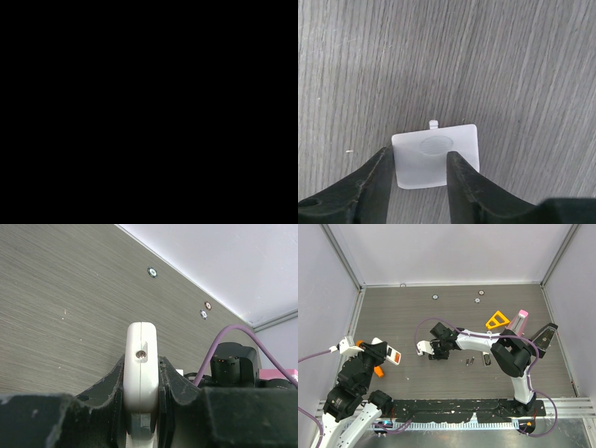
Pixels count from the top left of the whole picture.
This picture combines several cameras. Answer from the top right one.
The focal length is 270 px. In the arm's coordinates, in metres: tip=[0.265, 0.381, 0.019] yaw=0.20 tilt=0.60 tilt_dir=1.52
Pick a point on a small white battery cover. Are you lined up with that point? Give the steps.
Small white battery cover: pixel (436, 148)
Where the gripper would land if it went straight down: (418, 154)
Error right in the image ≈ 0.010 m
Error up in the image ≈ 0.003 m
Image right, in the arm's axes = (cos(yaw), sin(yaw)) = (cos(0.20), sin(0.20)) = (0.980, 0.199)
Image up, in the arm's axes = (-sin(yaw), cos(yaw)) = (-0.199, 0.980)
Move = error right · image right + error up · image up = 0.010 · (0.980, 0.199) + 0.003 · (-0.199, 0.980) = (0.009, 0.005) m
Goal = tip + move = (0.265, 0.381) + (0.009, 0.005) = (0.274, 0.386) m
Length of the move = √(0.009² + 0.005²) = 0.010 m
Lined up (within 0.02 m)? 0.010 < 0.02, so yes
